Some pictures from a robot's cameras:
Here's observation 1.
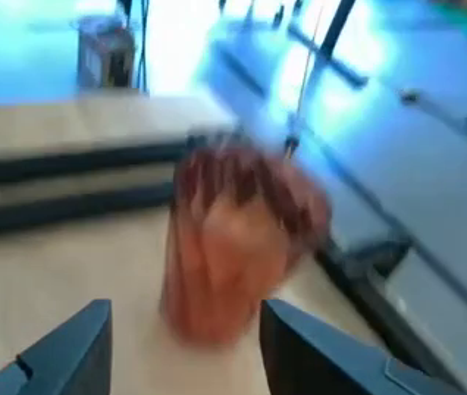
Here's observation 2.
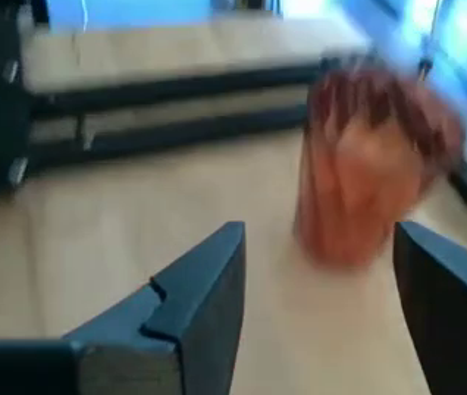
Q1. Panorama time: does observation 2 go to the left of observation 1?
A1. Yes

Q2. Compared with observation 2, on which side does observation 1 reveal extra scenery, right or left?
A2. Right

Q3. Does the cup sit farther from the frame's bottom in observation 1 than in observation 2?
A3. No

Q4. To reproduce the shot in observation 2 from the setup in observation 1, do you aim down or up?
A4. Down

